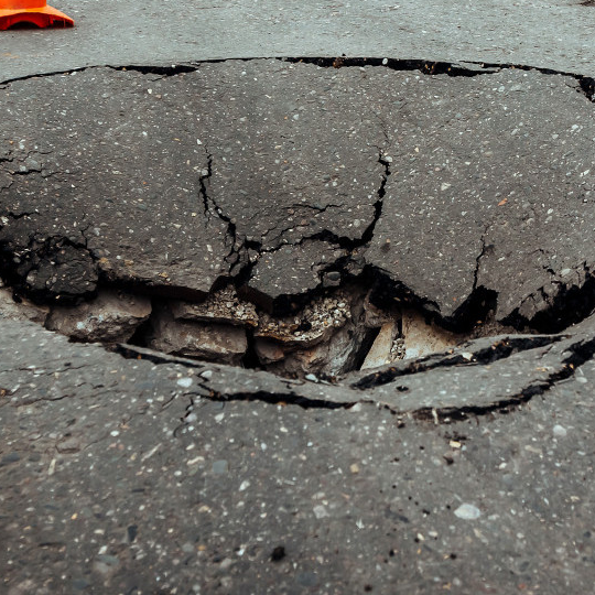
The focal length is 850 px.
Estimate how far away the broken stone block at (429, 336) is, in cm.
349.4
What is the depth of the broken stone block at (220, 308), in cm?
352.1
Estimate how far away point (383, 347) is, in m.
3.584
